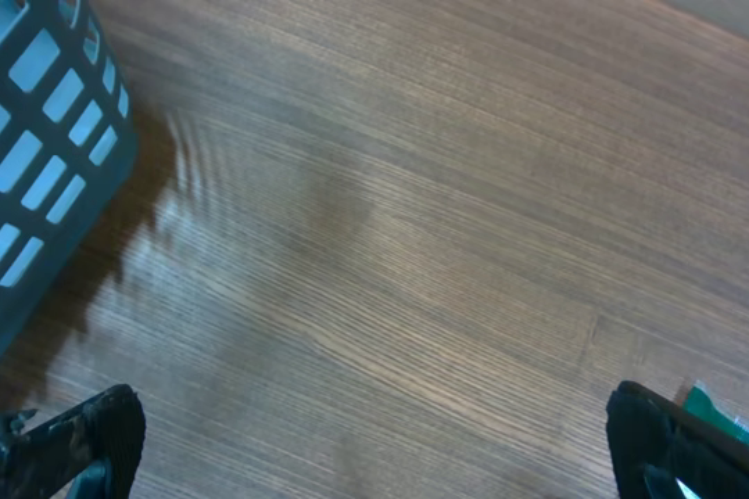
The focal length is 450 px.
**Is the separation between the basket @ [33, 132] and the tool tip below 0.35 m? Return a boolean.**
true

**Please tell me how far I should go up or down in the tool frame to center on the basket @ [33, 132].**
up: 0.035 m

